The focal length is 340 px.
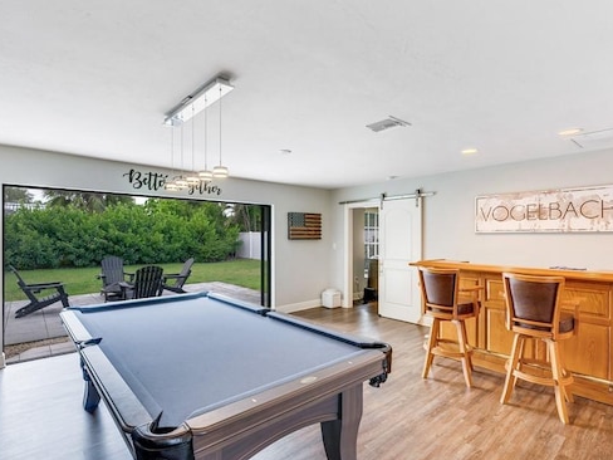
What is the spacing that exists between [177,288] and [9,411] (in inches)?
144

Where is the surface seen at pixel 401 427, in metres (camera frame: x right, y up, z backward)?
(0.68, -1.42, -2.45)

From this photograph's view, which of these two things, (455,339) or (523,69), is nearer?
(523,69)

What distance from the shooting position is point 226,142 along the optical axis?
3374 mm

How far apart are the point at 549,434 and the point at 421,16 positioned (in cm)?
277

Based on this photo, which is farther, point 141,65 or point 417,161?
point 417,161

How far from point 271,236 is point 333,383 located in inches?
175

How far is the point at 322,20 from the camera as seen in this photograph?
1494mm

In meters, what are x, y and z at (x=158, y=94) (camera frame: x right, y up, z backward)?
(-0.99, 0.90, -2.26)

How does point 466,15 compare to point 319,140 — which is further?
point 319,140

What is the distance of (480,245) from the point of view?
4.61 m

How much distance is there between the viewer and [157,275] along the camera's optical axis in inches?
206

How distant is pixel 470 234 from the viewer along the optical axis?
4.72 meters

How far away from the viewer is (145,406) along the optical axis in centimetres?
130

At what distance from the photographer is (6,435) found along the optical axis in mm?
2305

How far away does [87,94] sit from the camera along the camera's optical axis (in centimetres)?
225

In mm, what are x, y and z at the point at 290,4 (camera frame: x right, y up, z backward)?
(-65, 927, -1387)

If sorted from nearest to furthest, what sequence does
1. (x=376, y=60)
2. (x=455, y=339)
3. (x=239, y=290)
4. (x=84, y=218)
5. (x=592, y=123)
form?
(x=376, y=60) < (x=592, y=123) < (x=455, y=339) < (x=84, y=218) < (x=239, y=290)

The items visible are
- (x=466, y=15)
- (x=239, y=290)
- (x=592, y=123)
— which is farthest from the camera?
(x=239, y=290)

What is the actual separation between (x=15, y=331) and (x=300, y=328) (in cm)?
476

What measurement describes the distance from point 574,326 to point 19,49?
414 cm

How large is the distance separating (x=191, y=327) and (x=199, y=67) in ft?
5.60

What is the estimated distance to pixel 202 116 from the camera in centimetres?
267
